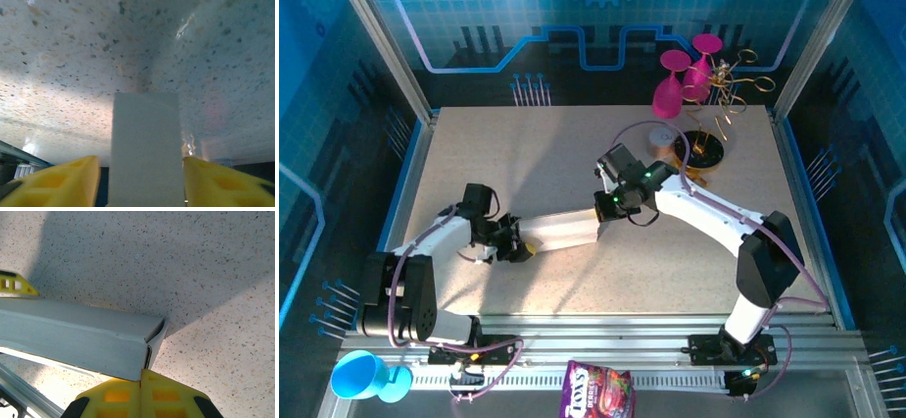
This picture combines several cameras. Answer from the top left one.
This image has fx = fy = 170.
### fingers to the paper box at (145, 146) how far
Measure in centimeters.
1.7

